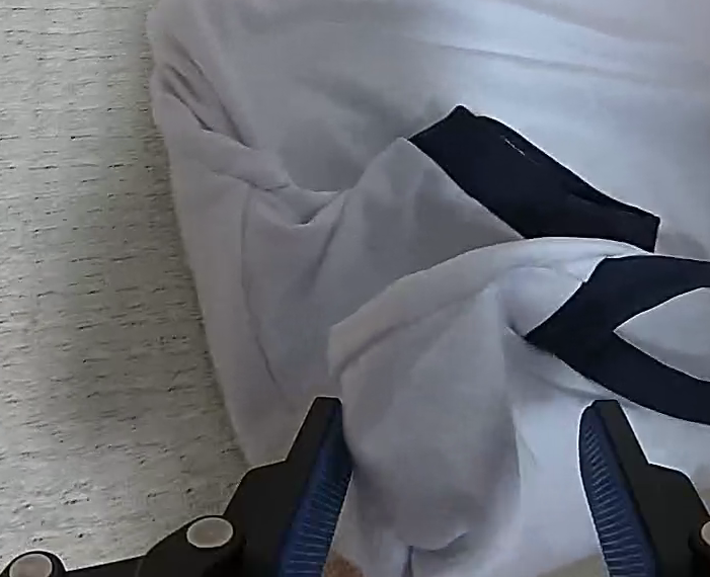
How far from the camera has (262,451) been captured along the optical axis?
5.70 inches

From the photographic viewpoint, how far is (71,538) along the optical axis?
0.130 metres

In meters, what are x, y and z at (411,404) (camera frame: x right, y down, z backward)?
(0.010, 0.020, -0.108)

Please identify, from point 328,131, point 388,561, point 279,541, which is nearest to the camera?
point 279,541

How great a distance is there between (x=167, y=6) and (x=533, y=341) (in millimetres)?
130

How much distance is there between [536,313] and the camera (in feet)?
0.375

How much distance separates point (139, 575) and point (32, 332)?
83 mm

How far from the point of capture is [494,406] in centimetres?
10.6

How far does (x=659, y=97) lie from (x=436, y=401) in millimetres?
172

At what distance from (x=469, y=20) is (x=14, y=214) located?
0.477 feet

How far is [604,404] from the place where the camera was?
0.103 meters

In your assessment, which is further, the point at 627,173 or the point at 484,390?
the point at 627,173

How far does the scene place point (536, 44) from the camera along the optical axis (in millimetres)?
194

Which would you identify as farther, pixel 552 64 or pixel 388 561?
pixel 552 64

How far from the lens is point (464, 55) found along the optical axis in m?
0.182

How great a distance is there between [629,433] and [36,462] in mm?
127

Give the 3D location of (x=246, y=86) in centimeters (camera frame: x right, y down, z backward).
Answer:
(-3.0, -5.2, -15.8)

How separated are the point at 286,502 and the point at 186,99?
0.356 ft

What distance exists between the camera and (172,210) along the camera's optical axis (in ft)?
0.504

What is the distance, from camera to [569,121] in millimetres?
196

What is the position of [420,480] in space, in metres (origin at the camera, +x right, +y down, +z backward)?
(0.011, 0.034, -0.107)

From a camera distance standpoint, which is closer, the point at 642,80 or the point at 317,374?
the point at 317,374

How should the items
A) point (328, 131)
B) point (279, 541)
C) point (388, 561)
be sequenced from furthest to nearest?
1. point (328, 131)
2. point (388, 561)
3. point (279, 541)
